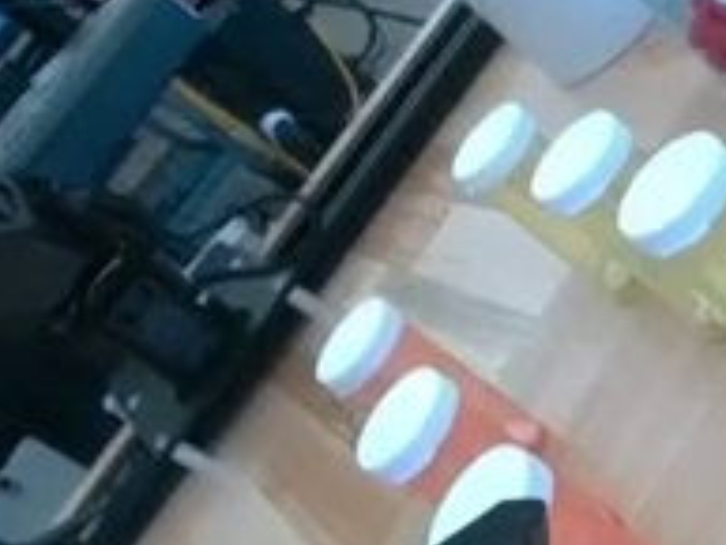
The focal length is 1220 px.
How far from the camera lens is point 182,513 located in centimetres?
73.9

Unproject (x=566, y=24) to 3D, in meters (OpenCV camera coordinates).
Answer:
(0.099, -0.120, 0.590)

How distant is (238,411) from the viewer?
2.439 ft

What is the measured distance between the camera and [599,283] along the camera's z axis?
0.371 m

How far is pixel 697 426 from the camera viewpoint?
29.9cm

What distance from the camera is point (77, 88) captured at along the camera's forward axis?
54.72 inches

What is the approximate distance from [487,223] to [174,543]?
269 mm

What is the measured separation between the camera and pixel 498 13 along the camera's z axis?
61.2cm

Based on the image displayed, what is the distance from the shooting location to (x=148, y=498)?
2.430 feet

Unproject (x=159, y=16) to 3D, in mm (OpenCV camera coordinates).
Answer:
(-200, -268, 1391)

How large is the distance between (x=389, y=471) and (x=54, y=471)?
0.774 m

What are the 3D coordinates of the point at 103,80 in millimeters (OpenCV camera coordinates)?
(-256, -198, 1390)

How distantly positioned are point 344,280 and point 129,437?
156 mm

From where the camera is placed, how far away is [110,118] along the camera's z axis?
1401 mm

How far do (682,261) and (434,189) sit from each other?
454 millimetres

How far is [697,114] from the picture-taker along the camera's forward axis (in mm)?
444
